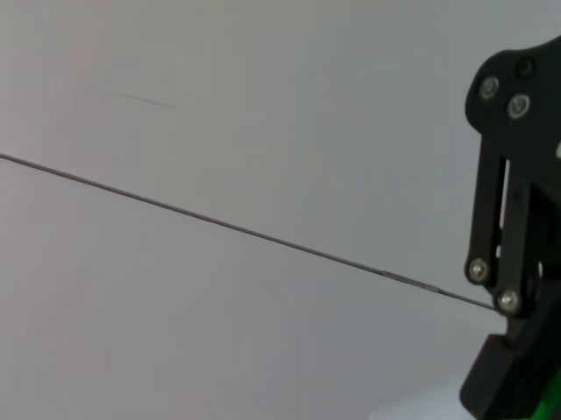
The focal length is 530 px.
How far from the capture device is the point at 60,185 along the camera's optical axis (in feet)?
1.34

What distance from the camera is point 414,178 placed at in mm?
419

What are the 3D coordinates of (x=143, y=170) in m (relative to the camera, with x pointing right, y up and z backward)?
(-0.101, 0.033, -0.414)

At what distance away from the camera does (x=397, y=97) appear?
427 millimetres

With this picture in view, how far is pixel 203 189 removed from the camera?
41.3cm

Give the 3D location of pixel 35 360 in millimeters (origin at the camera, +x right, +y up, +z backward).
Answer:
(-169, -105, -381)

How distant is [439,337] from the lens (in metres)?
0.41

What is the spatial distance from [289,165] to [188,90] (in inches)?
3.98

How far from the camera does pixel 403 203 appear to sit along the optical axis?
16.41 inches

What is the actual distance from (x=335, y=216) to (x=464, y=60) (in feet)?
0.54

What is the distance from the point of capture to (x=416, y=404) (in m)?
0.39

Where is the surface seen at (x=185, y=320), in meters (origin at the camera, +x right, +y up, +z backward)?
(-0.065, -0.080, -0.393)

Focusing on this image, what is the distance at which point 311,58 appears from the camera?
43.1 cm

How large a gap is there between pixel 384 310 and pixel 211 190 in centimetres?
16.1

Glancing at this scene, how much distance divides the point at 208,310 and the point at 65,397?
11.4cm

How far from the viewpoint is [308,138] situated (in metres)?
0.42

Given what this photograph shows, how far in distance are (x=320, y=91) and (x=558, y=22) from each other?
20.1 cm

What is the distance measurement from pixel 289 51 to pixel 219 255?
174 millimetres
